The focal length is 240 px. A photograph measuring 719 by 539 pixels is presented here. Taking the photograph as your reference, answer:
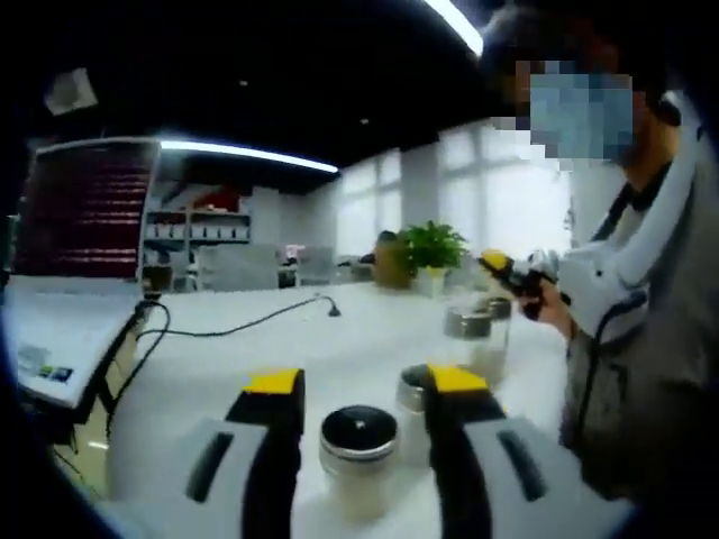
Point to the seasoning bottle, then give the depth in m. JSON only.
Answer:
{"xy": [358, 448], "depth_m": 0.088}

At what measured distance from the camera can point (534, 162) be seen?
74.83 inches

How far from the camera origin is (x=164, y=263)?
3495 mm

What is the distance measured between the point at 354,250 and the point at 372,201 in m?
0.99

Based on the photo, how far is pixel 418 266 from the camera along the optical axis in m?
1.17

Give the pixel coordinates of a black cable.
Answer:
[215, 332]

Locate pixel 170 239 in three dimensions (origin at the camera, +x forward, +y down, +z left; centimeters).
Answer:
(355.4, -55.1, 398.7)

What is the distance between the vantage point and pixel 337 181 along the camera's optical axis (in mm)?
4724

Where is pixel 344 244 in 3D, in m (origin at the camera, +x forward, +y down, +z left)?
(4.598, -0.441, 0.397)

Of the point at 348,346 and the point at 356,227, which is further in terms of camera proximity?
the point at 356,227

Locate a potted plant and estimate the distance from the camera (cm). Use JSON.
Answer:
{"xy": [430, 249], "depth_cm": 112.1}

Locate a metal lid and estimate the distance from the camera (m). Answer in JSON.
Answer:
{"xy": [413, 395], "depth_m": 0.150}

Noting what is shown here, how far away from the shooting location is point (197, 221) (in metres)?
3.97

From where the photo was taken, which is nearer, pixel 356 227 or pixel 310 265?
pixel 310 265

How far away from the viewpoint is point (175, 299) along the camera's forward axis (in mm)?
699

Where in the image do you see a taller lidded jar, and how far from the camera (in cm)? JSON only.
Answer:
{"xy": [470, 335], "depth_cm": 21.6}

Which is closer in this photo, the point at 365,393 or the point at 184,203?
the point at 365,393

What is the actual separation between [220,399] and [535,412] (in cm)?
39.0

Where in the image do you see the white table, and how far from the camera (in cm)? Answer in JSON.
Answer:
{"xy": [281, 337], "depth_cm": 47.4}

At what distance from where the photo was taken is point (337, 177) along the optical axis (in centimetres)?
472.1

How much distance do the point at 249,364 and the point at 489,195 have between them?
2848mm

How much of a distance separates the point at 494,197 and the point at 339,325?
256.4cm

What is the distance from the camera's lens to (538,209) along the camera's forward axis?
1.95 meters
